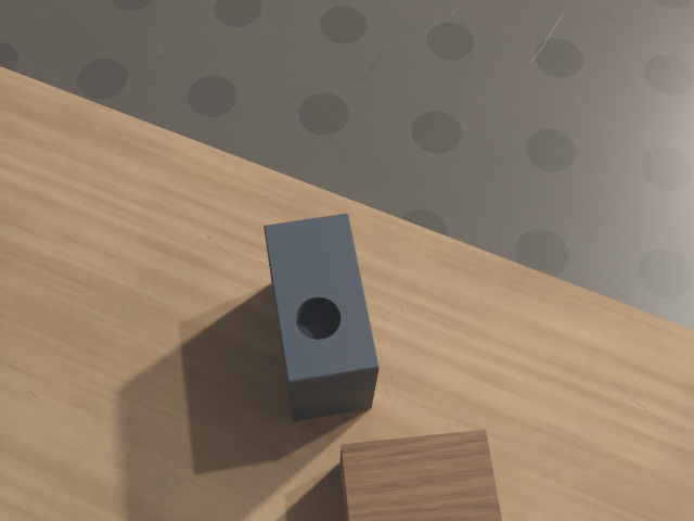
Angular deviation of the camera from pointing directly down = 25°
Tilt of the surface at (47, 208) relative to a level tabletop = 0°
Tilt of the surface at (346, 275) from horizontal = 0°
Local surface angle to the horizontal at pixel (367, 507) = 0°
